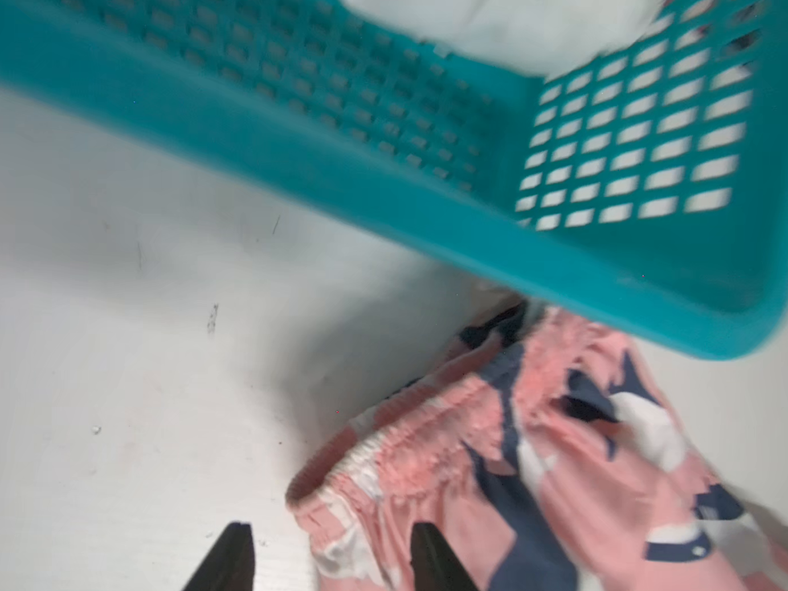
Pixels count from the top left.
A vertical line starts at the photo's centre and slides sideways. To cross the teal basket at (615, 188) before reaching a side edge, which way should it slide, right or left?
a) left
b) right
b)
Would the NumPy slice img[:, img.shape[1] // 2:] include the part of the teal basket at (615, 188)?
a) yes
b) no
a)
